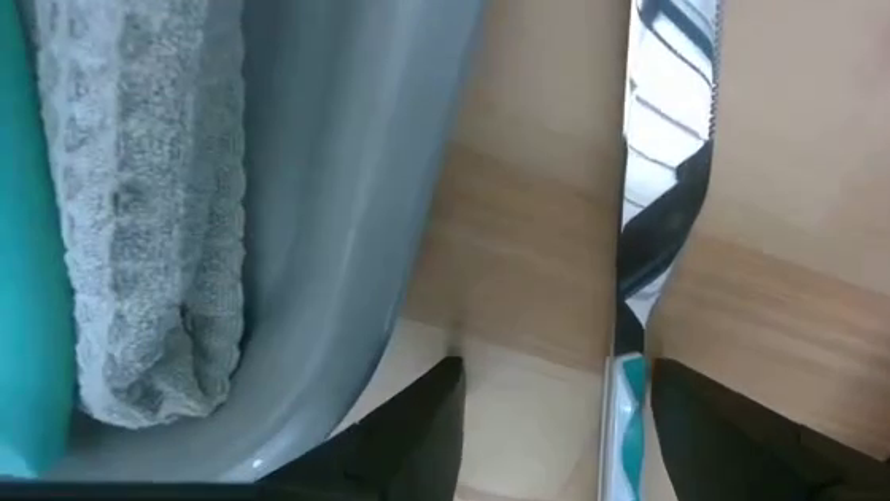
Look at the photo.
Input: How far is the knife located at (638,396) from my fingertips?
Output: ~1.7 centimeters.
